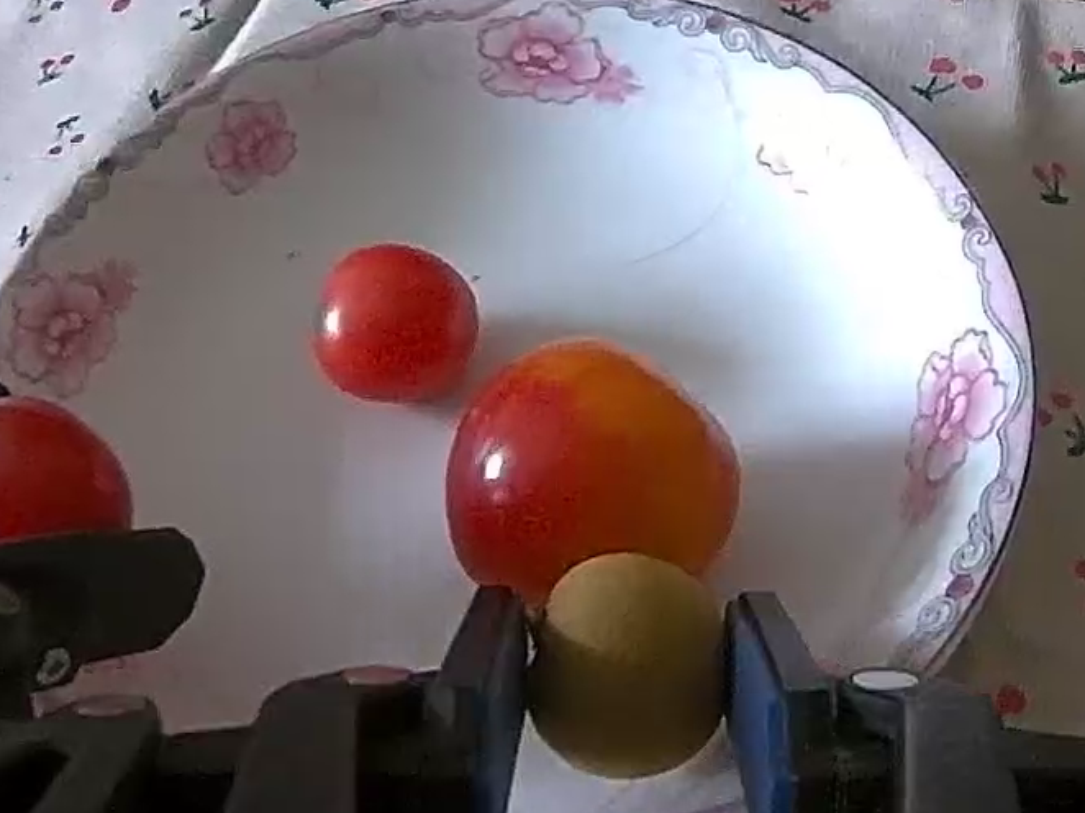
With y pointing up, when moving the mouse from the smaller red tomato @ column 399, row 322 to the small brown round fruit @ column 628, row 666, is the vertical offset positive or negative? Negative.
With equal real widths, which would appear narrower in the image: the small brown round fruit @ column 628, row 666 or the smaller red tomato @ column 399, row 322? The smaller red tomato.
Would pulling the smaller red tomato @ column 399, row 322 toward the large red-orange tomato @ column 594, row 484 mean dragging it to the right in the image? Yes.
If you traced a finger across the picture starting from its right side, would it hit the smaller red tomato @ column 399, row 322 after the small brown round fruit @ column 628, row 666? Yes.
